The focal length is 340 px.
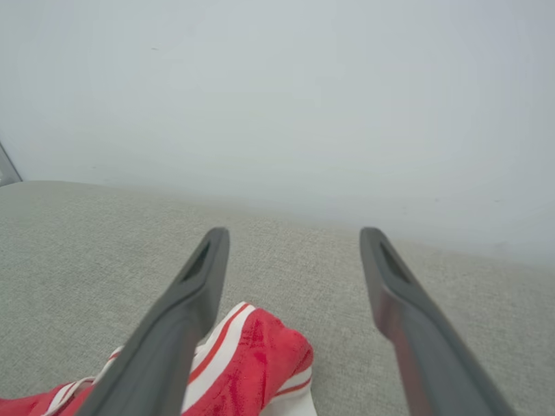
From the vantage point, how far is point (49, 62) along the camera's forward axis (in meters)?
0.61

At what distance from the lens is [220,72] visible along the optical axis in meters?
0.47

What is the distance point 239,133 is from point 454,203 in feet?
1.04

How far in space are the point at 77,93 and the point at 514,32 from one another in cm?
67.0

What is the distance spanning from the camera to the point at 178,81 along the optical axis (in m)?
0.51

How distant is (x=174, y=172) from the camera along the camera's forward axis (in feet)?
2.01

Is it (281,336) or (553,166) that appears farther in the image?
(553,166)

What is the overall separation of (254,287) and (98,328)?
120mm

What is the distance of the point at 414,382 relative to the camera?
67 mm

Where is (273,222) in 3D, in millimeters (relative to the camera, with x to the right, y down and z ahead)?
(-4, 16, 371)

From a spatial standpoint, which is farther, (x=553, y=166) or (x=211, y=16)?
(x=211, y=16)

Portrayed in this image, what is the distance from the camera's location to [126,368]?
0.207ft

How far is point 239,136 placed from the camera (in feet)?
1.67

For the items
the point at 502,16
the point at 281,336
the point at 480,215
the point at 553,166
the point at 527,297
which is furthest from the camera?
the point at 480,215

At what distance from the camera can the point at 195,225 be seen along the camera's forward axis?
1.216ft

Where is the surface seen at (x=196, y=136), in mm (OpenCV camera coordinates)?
(-131, -116, 547)

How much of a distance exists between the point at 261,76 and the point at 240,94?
0.04 meters

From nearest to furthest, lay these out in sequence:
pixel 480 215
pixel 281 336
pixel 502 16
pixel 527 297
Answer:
pixel 281 336 < pixel 527 297 < pixel 502 16 < pixel 480 215

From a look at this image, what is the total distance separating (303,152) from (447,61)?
208 millimetres

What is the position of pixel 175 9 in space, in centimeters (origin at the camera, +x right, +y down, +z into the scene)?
(-13.6, -26.6, 45.3)

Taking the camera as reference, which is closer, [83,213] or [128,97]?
[83,213]

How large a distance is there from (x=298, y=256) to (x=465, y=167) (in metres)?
0.24

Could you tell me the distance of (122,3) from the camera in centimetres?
48.5
